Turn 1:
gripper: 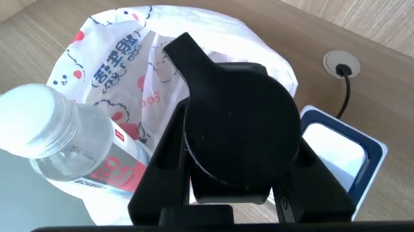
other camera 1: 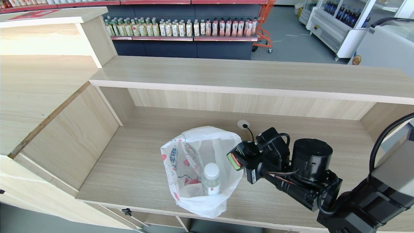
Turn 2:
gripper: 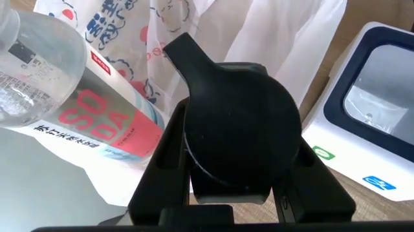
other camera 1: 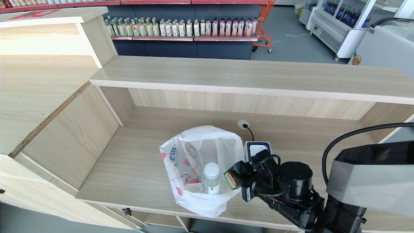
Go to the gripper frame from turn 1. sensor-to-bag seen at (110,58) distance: 13.1 in
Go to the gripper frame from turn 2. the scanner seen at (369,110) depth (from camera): 6.1 in
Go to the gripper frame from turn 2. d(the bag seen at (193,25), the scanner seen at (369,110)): 8.7 in
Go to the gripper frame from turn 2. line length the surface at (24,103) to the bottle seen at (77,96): 0.8 in
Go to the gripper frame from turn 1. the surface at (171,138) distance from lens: 3.7 in
